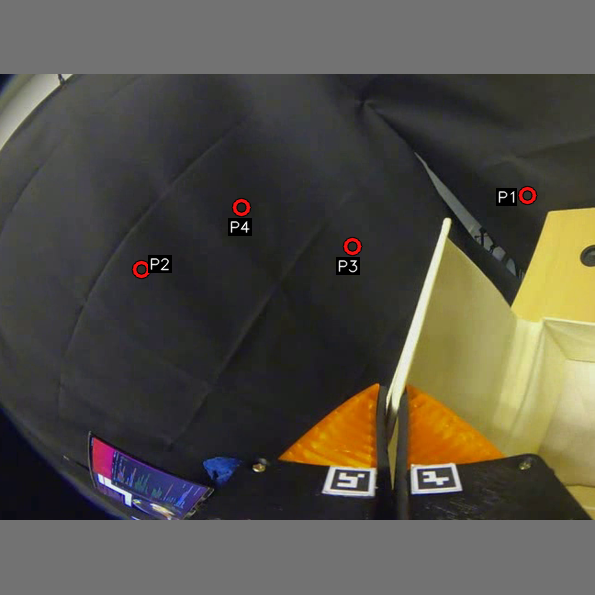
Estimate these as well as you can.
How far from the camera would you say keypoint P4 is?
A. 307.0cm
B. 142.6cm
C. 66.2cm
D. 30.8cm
C
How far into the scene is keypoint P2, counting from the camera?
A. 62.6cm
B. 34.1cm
A
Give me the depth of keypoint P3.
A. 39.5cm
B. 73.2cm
B
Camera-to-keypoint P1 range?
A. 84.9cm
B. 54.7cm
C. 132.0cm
B
